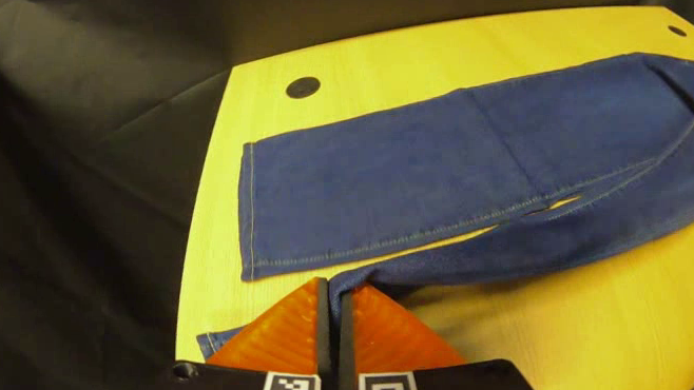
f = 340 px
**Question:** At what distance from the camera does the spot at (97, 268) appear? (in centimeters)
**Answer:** 48.7 cm.

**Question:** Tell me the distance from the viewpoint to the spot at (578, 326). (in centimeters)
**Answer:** 19.3 cm.

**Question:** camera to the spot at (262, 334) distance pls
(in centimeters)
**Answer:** 10.2 cm.

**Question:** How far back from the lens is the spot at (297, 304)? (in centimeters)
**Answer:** 12.5 cm.

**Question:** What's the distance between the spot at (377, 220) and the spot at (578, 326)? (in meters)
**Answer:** 0.203 m.

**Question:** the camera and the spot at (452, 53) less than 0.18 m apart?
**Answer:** Nope.

